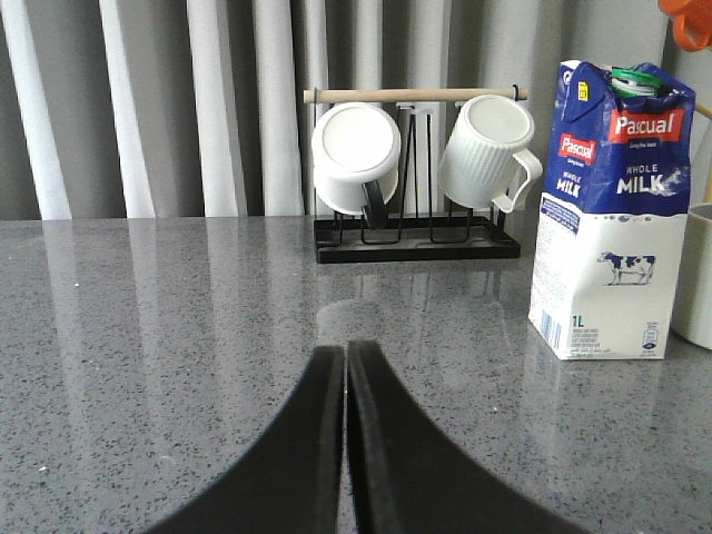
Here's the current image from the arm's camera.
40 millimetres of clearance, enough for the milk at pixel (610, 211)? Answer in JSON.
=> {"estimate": false}
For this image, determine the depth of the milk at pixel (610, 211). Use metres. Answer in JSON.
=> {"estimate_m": 0.346}
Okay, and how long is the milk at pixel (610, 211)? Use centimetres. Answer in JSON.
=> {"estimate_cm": 19.5}
